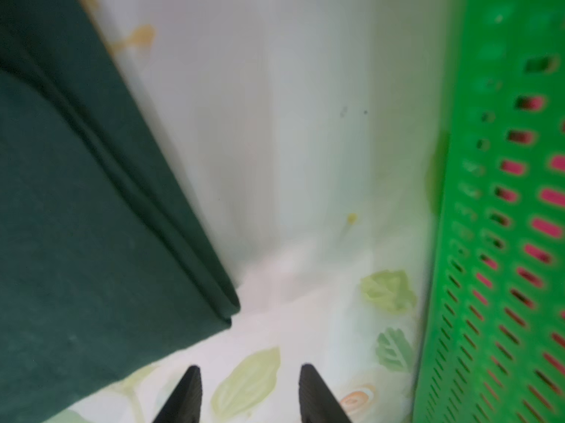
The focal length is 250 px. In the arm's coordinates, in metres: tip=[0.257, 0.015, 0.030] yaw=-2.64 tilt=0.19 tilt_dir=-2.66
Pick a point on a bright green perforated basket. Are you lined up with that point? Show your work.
Bright green perforated basket: pixel (515, 381)
Spot straight below the gripper: (243, 327)
Offset right in the image ~ 0.086 m
Offset up in the image ~ 0.009 m (measured parallel to the ground, though from here the point appears below the landing spot)
Image right, in the arm's axes = (cos(yaw), sin(yaw)) = (cos(-2.64), sin(-2.64)) = (-0.877, -0.481)
Image up, in the arm's axes = (-sin(yaw), cos(yaw)) = (0.481, -0.877)
Move = offset right * image right + offset up * image up = 0.086 * (-0.877, -0.481) + 0.009 * (0.481, -0.877) = (-0.071, -0.049) m
New position = tip + move = (0.257, 0.015) + (-0.071, -0.049) = (0.186, -0.034) m
Length of the move = sqrt((-0.071)**2 + (-0.049)**2) = 0.086 m
Lined up (within 0.02 m)? 0.086 >= 0.02, so no
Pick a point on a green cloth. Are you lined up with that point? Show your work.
Green cloth: pixel (62, 273)
Spot straight below the gripper: (243, 327)
Offset right in the image ~ -0.062 m
Offset up in the image ~ 0.037 m
Image right, in the arm's axes = (cos(yaw), sin(yaw)) = (cos(-2.64), sin(-2.64)) = (-0.877, -0.481)
Image up, in the arm's axes = (-sin(yaw), cos(yaw)) = (0.481, -0.877)
Move = offset right * image right + offset up * image up = -0.062 * (-0.877, -0.481) + 0.037 * (0.481, -0.877) = (0.072, -0.003) m
New position = tip + move = (0.257, 0.015) + (0.072, -0.003) = (0.329, 0.012) m
Length of the move = sqrt(0.072**2 + (-0.003)**2) = 0.072 m
Lined up (within 0.02 m)? 0.072 >= 0.02, so no
